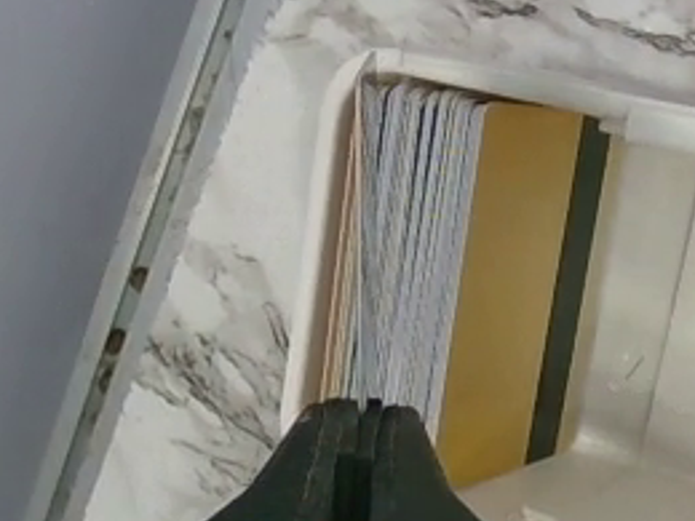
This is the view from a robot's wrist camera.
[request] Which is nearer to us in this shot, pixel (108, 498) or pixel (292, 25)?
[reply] pixel (292, 25)
